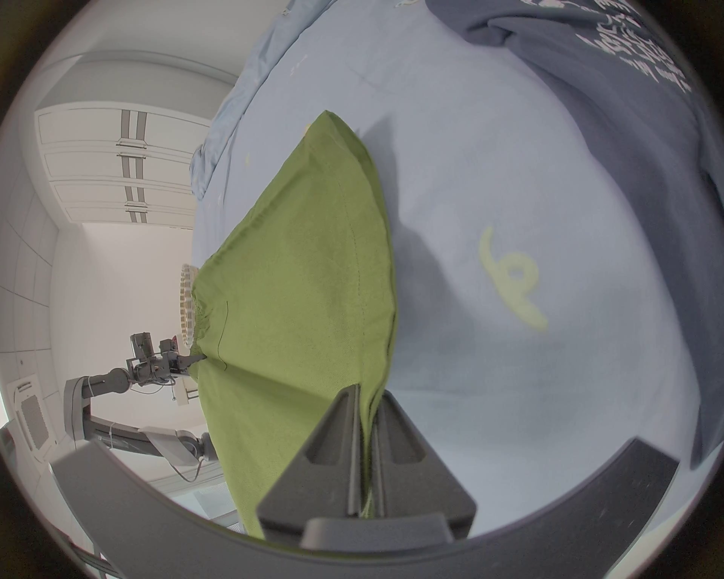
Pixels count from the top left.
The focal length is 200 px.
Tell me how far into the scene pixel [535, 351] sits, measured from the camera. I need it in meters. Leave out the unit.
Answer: 0.066
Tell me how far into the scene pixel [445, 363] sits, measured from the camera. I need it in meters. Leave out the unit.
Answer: 0.093
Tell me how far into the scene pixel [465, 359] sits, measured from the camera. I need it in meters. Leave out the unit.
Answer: 0.087
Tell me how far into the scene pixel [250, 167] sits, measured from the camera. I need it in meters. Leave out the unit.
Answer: 0.283
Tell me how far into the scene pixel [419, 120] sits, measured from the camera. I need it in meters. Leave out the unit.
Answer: 0.098
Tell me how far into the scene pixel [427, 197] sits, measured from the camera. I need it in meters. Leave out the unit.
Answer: 0.098
